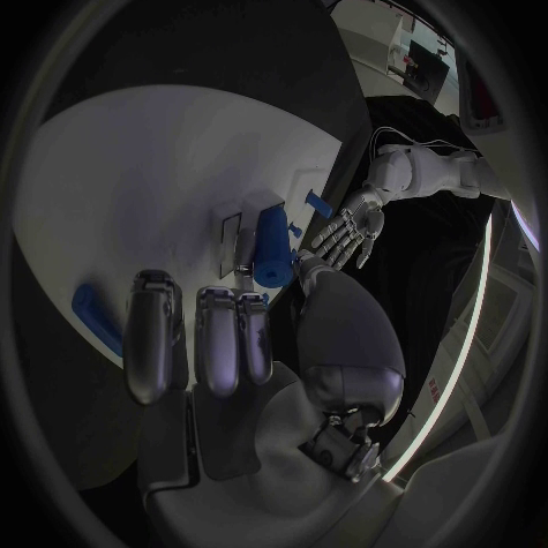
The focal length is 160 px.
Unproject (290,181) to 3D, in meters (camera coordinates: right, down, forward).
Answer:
(0.020, -0.089, 0.174)

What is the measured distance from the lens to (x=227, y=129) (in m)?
0.08

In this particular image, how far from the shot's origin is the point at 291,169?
0.524ft

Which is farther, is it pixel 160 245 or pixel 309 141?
pixel 309 141

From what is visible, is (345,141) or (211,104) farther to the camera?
(345,141)

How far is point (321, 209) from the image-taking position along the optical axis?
219 millimetres

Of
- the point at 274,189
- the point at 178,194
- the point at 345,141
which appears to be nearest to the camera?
the point at 178,194

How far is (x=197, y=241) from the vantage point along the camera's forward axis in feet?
0.36

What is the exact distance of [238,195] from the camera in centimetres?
12.0

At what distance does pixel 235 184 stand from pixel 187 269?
6.8cm

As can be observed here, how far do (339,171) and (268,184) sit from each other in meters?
0.30

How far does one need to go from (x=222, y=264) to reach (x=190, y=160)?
76 millimetres

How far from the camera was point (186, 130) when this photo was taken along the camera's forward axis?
59 millimetres

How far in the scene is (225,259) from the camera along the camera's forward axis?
132mm

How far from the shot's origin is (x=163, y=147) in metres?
0.05

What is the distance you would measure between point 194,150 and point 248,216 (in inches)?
2.40

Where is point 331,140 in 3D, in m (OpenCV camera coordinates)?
(0.093, -0.170, 0.203)

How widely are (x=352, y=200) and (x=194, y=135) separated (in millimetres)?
328

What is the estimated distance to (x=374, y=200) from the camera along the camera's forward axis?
0.30m

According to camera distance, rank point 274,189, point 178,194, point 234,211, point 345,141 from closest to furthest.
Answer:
point 178,194, point 234,211, point 274,189, point 345,141

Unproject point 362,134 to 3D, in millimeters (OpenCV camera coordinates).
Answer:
(264, -328, 344)

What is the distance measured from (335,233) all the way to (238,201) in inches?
9.88
